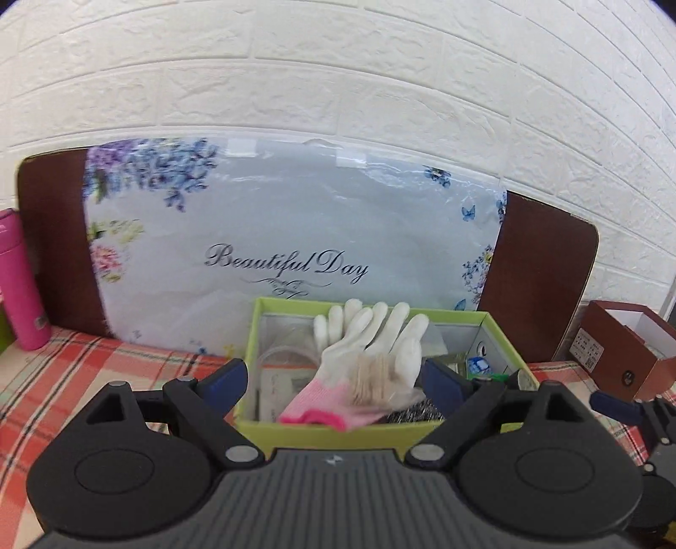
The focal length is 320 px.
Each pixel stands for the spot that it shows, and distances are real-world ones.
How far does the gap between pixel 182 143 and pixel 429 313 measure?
327mm

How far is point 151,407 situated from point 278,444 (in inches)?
5.66

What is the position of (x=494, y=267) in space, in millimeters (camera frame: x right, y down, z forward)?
(199, -23, 352)

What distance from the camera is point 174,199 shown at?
284 millimetres

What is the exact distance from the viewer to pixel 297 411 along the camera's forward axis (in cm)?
22.1

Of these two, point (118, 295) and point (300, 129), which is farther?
point (118, 295)

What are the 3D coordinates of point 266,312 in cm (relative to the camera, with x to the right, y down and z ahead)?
(-7.2, 2.9, 33.3)

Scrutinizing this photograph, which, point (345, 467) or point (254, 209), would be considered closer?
point (345, 467)

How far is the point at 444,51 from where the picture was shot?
255 mm

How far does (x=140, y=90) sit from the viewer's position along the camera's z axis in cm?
24.6

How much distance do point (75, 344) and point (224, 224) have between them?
0.28 meters

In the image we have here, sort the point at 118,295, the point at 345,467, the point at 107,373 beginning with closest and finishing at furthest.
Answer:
the point at 345,467
the point at 107,373
the point at 118,295

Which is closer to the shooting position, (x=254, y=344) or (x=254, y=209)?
(x=254, y=344)

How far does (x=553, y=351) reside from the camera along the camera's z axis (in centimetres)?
43.1

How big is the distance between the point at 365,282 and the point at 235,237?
14.7cm

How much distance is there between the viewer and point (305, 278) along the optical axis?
13.22 inches

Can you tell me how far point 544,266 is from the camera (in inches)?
14.08

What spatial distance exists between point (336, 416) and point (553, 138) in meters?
0.41

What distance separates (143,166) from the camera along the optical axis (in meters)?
0.27

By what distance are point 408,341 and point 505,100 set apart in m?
0.30

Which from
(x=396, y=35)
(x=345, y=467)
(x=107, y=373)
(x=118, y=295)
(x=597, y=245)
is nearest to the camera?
(x=345, y=467)

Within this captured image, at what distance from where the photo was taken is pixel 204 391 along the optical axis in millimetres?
100

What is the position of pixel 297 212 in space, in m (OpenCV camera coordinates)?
(-0.036, -0.072, 0.304)
